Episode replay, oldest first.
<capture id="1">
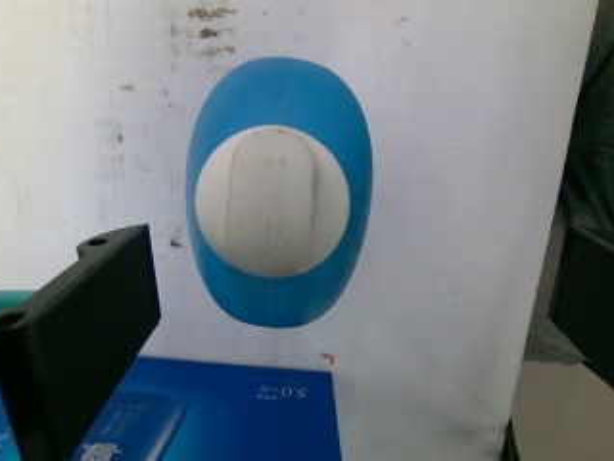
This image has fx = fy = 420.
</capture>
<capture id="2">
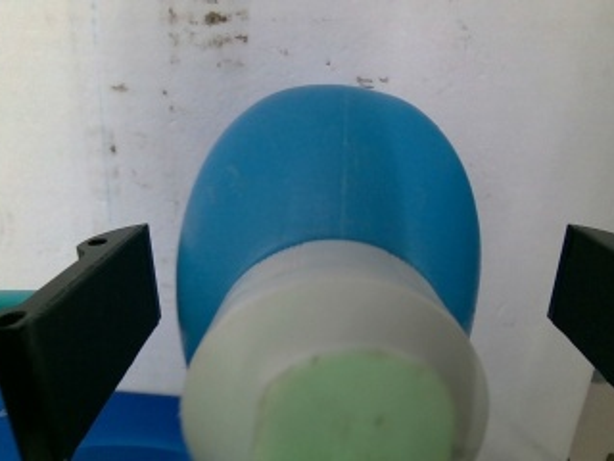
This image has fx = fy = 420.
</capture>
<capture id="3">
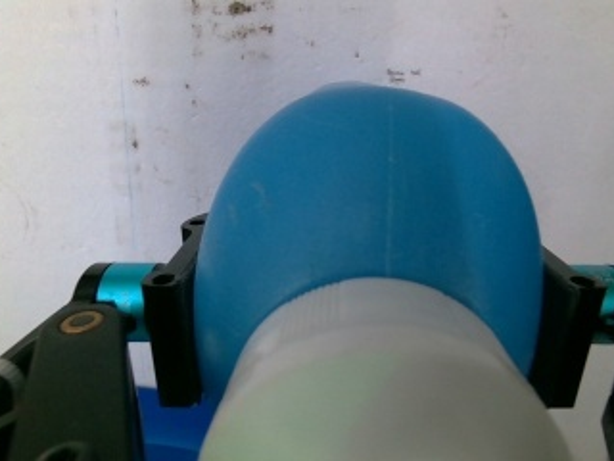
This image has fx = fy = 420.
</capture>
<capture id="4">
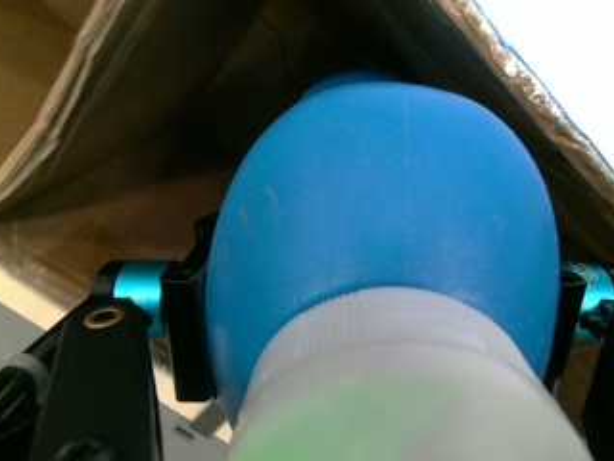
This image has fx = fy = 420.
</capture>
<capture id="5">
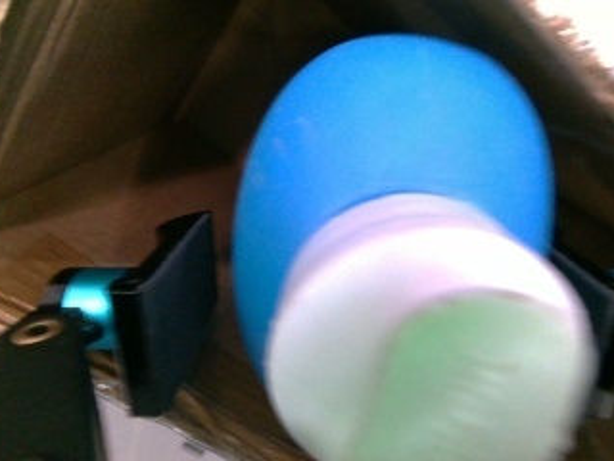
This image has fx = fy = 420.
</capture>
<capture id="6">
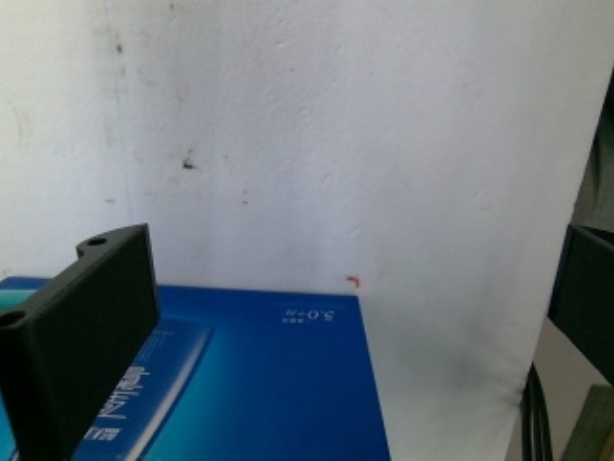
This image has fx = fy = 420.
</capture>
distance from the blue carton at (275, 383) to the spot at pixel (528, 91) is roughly 225 millimeters
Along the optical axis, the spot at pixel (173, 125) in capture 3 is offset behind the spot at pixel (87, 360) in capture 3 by 153 millimeters.
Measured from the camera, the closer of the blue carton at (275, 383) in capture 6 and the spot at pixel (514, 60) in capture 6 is the blue carton at (275, 383) in capture 6.
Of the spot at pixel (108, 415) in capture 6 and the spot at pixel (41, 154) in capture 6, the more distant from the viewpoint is the spot at pixel (41, 154) in capture 6.
